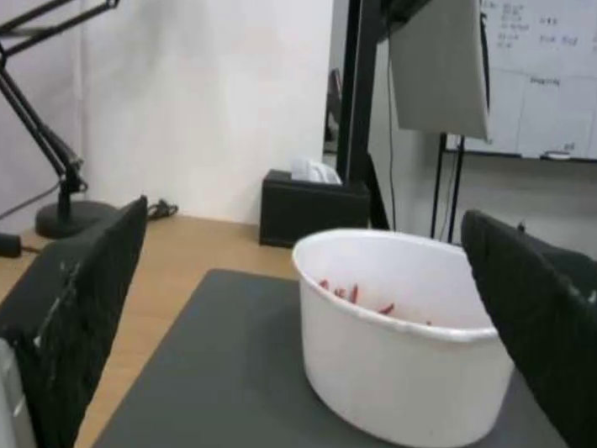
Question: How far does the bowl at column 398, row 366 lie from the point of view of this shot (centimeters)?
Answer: 32.7 cm

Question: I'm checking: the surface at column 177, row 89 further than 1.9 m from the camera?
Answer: no

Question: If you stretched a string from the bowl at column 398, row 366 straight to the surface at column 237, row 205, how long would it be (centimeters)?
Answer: 61.5 cm

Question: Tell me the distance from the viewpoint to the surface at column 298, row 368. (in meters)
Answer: 0.436 m

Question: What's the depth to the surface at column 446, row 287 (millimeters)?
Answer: 483 mm

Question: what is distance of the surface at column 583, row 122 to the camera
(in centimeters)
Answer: 277.8 cm

